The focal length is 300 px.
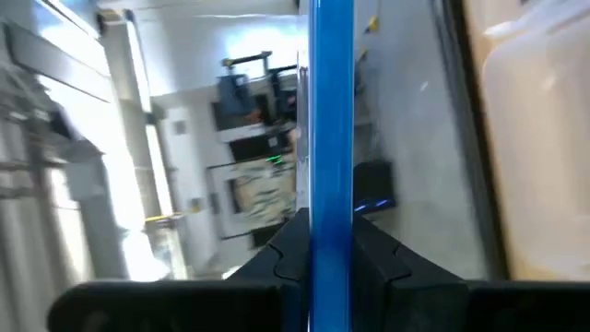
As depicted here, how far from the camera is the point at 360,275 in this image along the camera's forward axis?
0.075 metres

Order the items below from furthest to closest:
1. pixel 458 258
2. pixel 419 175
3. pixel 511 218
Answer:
pixel 419 175, pixel 458 258, pixel 511 218

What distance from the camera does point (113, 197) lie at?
2668 mm

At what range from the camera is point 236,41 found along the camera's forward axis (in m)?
3.641

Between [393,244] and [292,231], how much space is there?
2.7 centimetres

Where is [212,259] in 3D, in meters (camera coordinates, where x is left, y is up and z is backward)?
(1.032, -1.084, -3.599)

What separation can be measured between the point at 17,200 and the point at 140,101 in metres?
1.592

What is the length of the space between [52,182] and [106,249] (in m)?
0.730

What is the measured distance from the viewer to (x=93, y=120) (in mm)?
2764

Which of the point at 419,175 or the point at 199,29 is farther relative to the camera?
the point at 199,29

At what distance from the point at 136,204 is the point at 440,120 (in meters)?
2.916

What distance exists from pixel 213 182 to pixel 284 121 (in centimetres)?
113.2

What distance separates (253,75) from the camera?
3.249 metres

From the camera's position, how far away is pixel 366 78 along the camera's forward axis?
9.834ft

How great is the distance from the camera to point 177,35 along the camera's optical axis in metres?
3.544

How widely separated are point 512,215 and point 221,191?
135.09 inches

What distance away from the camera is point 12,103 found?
2.279 meters

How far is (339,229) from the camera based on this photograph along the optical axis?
0.262 feet

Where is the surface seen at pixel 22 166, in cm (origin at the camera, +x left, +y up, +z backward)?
(213.2, 2.7, -228.6)

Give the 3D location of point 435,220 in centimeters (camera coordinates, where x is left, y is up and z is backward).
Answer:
(-102.1, -37.8, -220.3)

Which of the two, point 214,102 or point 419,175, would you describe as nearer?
point 419,175

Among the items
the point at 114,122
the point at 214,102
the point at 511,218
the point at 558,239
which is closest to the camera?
the point at 558,239
